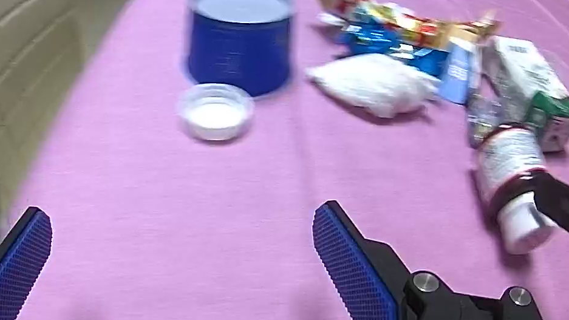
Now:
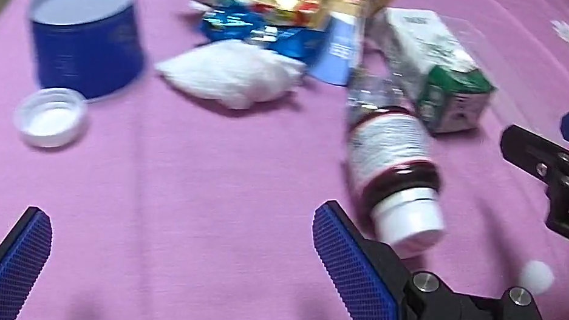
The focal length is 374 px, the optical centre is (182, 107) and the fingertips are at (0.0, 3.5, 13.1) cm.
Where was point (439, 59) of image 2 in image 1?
[539, 86]
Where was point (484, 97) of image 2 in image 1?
out of view
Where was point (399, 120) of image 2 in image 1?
[522, 134]
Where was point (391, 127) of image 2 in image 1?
[517, 139]
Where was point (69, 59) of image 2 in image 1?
[235, 56]
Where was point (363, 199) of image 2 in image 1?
[492, 201]
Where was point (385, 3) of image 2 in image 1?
[491, 31]
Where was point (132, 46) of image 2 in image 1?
[283, 50]
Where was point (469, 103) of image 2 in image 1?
[563, 127]
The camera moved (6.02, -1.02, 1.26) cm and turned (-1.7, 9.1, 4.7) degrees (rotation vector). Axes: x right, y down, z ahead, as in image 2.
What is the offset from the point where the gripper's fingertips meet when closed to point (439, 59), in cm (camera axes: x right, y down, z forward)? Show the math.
Same point in image 1: (539, 86)
Lens distortion: too large to triangulate
Depth by eye ~ 21.4 cm
Right of the camera ~ 17.9 cm
Down from the camera ~ -3.3 cm
Offset = (right, down, depth) - fingertips = (17.9, -3.3, 21.4) - (0.0, 3.5, 13.1) = (17.9, -6.8, 8.3) cm
Would closing now pinch that exact spot? no
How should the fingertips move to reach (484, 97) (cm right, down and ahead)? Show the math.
Same point in image 1: out of view, so can't triangulate
Depth by eye ~ 19.1 cm
Right of the camera ~ 20.3 cm
Down from the camera ~ -0.7 cm
Offset = (right, down, depth) - fingertips = (20.3, -0.7, 19.1) - (0.0, 3.5, 13.1) = (20.3, -4.2, 6.0) cm
Would closing now pinch that exact spot? no
